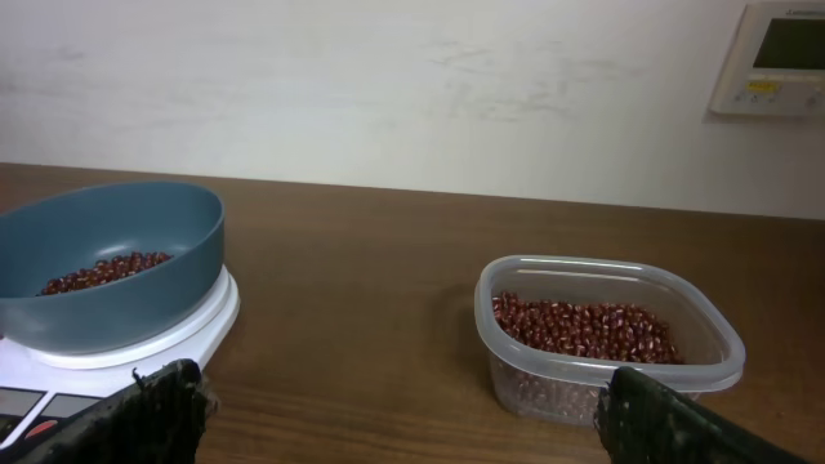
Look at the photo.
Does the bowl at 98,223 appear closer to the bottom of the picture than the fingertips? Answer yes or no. No
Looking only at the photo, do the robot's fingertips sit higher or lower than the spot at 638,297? Lower
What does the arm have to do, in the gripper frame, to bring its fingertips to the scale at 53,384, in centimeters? 23.6 centimeters left, 13.6 centimeters down, 13.4 centimeters forward
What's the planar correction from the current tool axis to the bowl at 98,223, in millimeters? 273 millimeters left, 73 millimeters down
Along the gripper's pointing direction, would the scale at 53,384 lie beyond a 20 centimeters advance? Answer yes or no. No
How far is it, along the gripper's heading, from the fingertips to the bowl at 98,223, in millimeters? 258 millimeters
